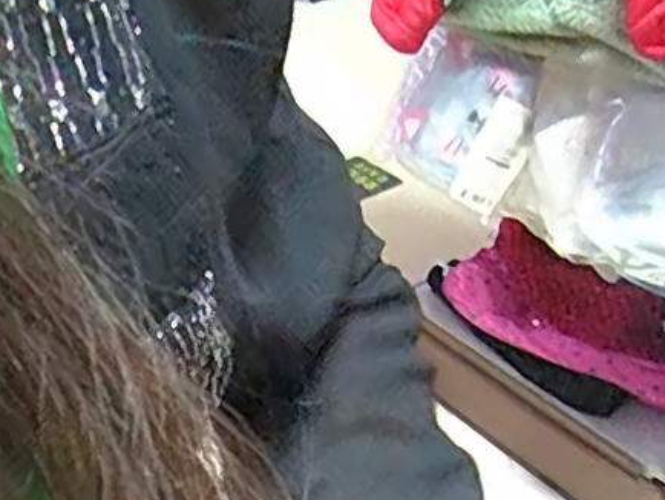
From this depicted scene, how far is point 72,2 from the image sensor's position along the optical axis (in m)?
0.172

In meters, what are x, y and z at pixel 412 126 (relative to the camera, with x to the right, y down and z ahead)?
(0.084, -0.126, 0.933)

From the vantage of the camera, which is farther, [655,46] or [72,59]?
[655,46]

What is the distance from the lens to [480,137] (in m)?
0.896

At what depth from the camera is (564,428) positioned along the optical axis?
1.064m

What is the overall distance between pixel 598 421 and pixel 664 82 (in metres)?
0.456

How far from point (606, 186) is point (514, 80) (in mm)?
152

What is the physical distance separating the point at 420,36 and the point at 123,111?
0.652 metres

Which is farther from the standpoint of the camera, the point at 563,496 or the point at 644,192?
the point at 563,496

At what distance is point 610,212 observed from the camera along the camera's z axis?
76.8 cm

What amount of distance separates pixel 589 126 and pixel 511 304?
0.378 m

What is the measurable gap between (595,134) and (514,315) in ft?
1.225

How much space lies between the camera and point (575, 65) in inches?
32.02

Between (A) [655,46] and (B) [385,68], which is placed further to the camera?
(B) [385,68]

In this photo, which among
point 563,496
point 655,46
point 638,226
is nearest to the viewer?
point 655,46

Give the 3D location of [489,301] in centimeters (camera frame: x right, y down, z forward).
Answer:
(20.5, 6.8, 114.4)

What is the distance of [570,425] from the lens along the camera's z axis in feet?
3.477

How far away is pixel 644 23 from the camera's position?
0.671m

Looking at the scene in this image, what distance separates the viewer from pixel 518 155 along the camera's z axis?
0.911m

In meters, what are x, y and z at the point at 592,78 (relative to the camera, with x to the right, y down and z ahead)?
(0.229, -0.148, 0.796)

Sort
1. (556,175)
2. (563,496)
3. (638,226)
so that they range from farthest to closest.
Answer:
(563,496), (556,175), (638,226)

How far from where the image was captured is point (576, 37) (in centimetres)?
78.7

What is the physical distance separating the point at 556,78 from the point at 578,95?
0.122 ft
